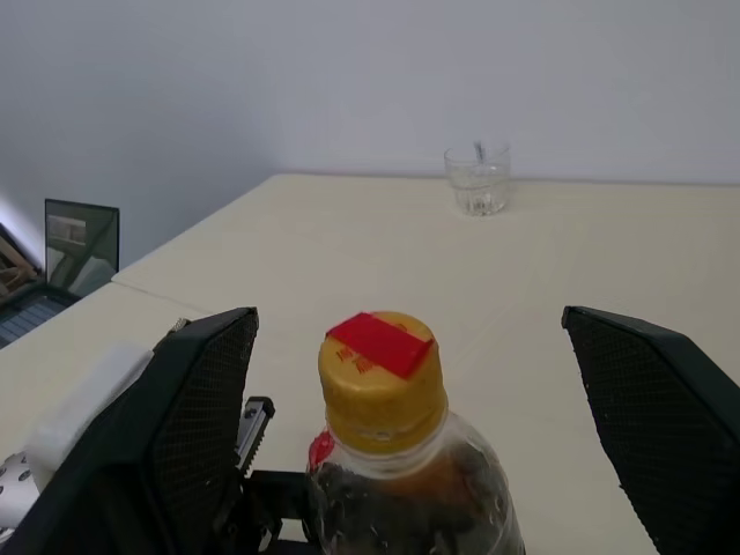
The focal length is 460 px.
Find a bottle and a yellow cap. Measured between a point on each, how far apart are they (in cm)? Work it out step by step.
Bottle: at (407, 480), depth: about 10.3 cm
Yellow cap: at (382, 413), depth: about 9.1 cm
Gap across the image: about 2.0 cm
Depth gap = 10.3 - 9.1 = 1.2 cm
Straight-line distance = sqrt(gap across the image^2 + depth gap^2) = sqrt(2.0^2 + 1.2^2) = 2.3 cm
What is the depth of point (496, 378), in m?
0.363
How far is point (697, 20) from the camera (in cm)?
45.1
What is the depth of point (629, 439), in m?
0.080
